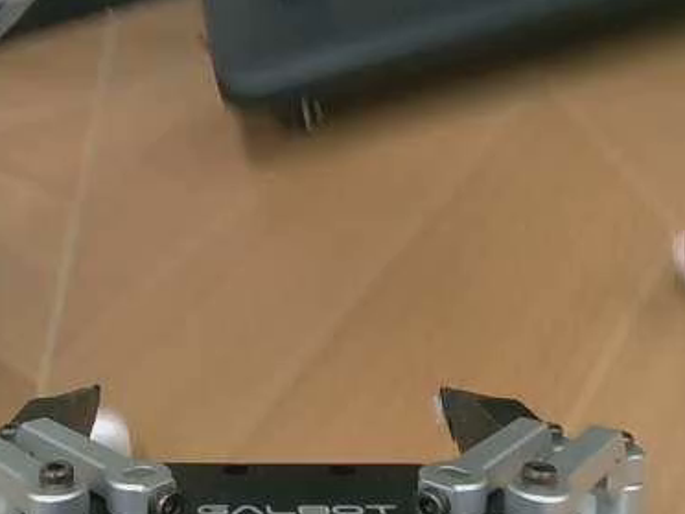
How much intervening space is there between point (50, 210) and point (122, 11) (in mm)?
431

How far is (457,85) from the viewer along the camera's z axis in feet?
2.06

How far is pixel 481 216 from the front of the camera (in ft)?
1.65

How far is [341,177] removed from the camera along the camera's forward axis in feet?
1.84

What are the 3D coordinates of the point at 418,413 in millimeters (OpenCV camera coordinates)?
(39, 83, 396)

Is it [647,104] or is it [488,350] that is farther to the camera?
[647,104]

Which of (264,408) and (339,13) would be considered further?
(339,13)

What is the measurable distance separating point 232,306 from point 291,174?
145mm

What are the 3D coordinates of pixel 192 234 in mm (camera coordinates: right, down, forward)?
(-115, -17, 542)

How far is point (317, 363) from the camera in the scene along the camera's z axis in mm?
431

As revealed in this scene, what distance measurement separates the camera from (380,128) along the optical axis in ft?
1.99

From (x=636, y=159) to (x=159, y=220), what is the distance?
34.8 cm

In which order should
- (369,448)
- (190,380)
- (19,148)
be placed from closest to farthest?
(369,448) < (190,380) < (19,148)

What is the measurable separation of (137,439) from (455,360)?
18.7 cm

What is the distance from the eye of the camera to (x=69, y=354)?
1.540 feet

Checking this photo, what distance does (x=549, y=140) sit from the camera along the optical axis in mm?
552

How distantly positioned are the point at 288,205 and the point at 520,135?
0.594ft

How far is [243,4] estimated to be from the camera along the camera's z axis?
0.63 metres

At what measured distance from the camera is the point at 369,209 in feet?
1.74

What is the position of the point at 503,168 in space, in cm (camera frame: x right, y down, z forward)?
(11.3, -6.4, 53.8)

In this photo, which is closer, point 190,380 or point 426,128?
point 190,380

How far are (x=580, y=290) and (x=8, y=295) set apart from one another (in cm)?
40.1

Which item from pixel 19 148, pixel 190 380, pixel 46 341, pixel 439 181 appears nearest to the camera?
pixel 190 380
